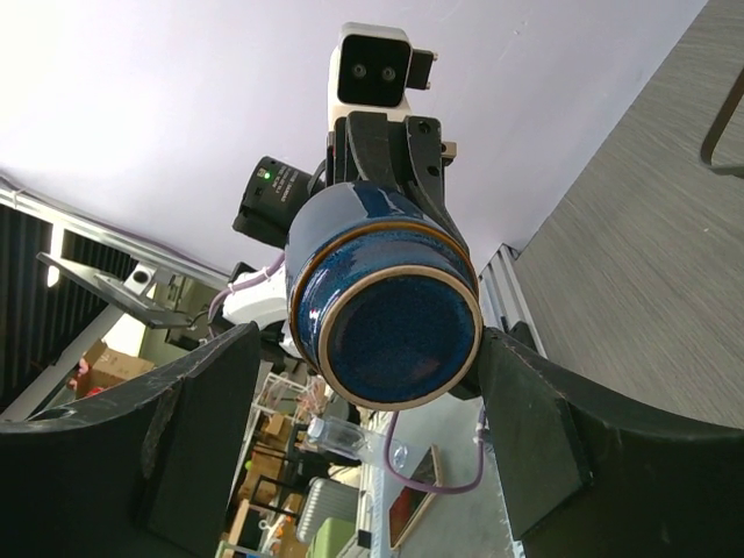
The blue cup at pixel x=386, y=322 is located 0.02 metres from the end effector's fingertips.
